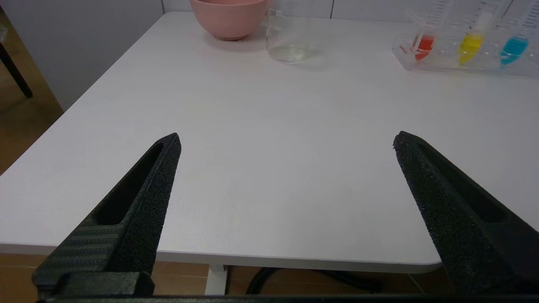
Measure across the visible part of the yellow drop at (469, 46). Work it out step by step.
True size ≈ 5.1 cm
Opposite edges: (461, 63), (476, 34)
Size in pixels = √((476 − 461)² + (63 − 34)²) = 33 px
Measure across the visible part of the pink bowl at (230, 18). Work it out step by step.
True size ≈ 11.8 cm
Opposite edges: (197, 20), (262, 20)
Size in pixels = 262 − 197 = 65 px
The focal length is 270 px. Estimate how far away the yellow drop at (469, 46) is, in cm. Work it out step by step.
Depth = focal length × true size / size in pixels = 270 × 5.1 / 33 = 41.7 cm
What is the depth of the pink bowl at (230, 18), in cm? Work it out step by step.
Depth = focal length × true size / size in pixels = 270 × 11.8 / 65 = 49.0 cm
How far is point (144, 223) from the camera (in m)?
0.083
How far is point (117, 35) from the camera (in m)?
0.710
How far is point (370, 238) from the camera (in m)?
0.230
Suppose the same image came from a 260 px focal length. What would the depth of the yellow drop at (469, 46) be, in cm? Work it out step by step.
Depth = focal length × true size / size in pixels = 260 × 5.1 / 33 = 40.2 cm
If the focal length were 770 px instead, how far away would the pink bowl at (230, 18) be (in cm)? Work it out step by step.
Depth = focal length × true size / size in pixels = 770 × 11.8 / 65 = 139.8 cm
